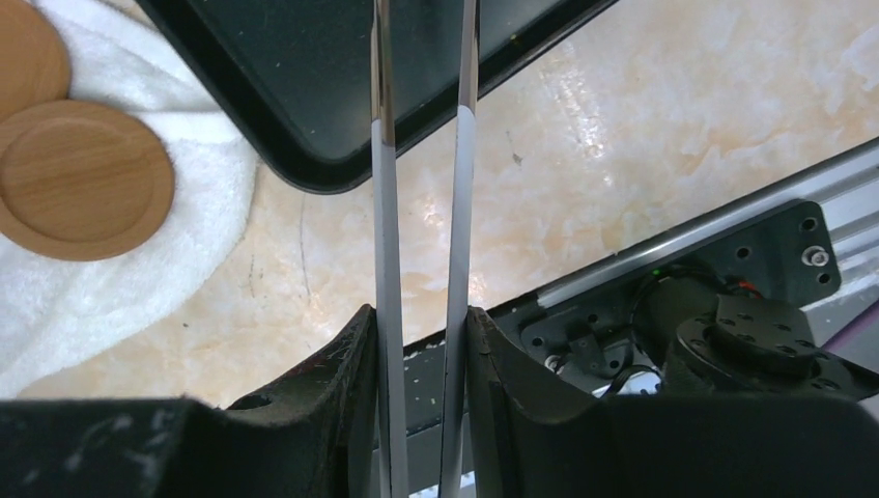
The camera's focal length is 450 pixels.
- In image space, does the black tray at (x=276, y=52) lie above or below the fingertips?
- The black tray at (x=276, y=52) appears above the fingertips in the picture.
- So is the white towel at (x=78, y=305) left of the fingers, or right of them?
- The lateral correction needed for the white towel is to the left.
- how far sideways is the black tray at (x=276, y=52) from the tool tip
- Seen from the wrist camera, the black tray is offset from the fingertips by 0.091 m to the left.
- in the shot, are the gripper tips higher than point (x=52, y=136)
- No.
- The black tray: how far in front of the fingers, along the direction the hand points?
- The fingertips would draw level with the black tray after a forward move of 0.175 m.
